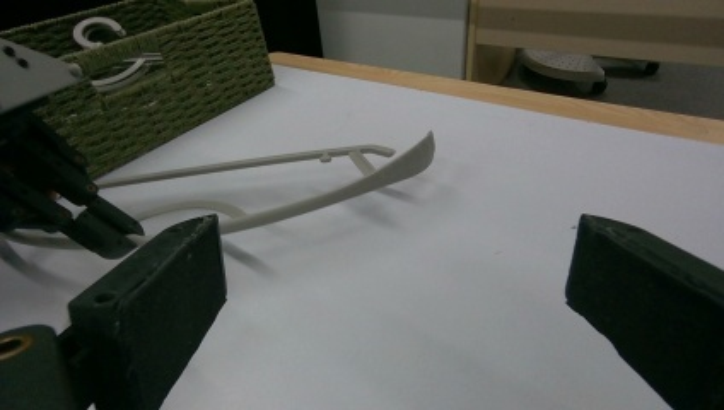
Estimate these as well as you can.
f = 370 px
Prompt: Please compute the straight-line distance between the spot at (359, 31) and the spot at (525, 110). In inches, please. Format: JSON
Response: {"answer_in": 54.3}

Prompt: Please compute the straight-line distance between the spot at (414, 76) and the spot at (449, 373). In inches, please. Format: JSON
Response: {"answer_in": 17.7}

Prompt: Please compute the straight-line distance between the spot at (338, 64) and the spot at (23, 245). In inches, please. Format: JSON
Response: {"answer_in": 18.8}

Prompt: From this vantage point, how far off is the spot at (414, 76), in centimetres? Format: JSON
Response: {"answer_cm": 55.1}

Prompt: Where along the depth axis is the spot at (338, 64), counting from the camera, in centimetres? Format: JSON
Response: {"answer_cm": 62.1}

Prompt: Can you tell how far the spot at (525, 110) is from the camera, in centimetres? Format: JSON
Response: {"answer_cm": 41.8}

